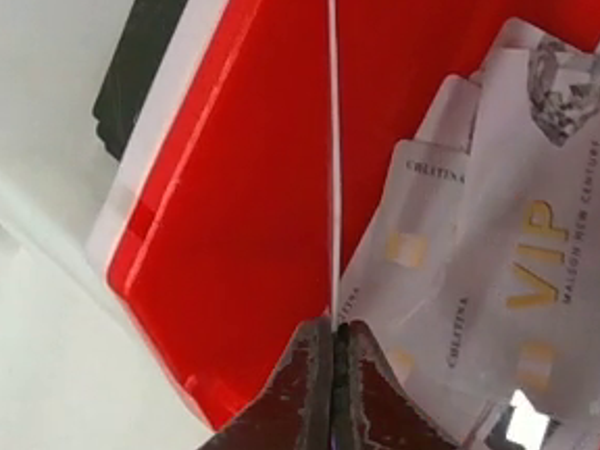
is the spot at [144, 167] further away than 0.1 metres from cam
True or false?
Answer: true
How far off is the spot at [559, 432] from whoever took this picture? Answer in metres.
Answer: roughly 0.207 metres
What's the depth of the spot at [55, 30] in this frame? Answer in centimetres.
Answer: roughly 29.2 centimetres
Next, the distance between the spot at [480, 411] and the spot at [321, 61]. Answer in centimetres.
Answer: roughly 9.3 centimetres
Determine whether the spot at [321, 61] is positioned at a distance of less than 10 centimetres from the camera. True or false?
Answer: false
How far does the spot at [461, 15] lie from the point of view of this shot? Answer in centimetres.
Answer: roughly 22.3 centimetres
